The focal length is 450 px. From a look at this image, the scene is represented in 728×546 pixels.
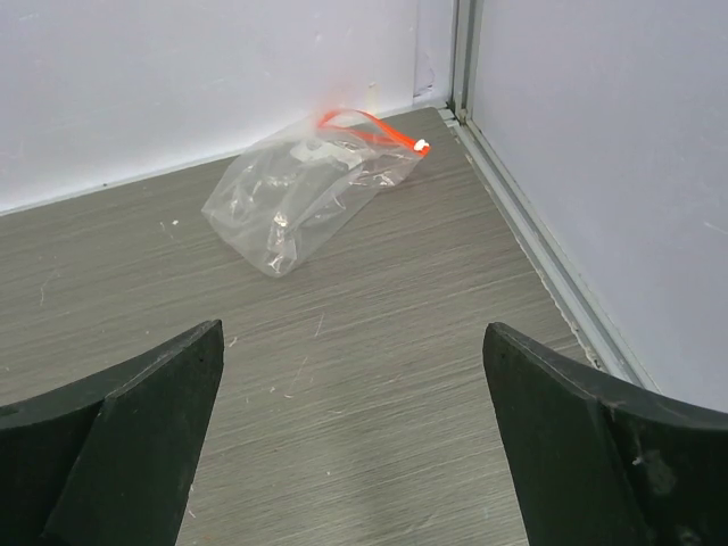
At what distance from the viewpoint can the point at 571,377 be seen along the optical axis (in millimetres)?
94

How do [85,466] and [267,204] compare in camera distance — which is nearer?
[85,466]

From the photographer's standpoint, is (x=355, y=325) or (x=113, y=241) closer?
(x=355, y=325)

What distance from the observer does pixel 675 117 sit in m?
0.315

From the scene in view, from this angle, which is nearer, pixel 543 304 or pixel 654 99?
pixel 654 99

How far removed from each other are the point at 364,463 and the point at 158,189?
18.32 inches

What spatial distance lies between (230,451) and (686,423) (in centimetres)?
39.9

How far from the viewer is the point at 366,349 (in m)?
0.443

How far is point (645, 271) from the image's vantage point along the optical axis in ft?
1.259

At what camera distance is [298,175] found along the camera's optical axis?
58.8cm

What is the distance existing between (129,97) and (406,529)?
597mm

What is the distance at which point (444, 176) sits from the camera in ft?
1.868

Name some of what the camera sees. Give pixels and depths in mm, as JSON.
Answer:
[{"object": "grey rail", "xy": [546, 256], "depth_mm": 482}, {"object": "zip-top bag", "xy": [298, 203], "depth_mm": 556}]

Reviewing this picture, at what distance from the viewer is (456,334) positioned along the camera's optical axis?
44.1cm

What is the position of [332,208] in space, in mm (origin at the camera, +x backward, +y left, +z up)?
(-552, 31, 86)

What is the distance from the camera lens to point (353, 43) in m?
0.599

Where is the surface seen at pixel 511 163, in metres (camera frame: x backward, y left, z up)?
(-0.567, -0.195, 0.146)

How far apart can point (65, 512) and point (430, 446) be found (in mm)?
349
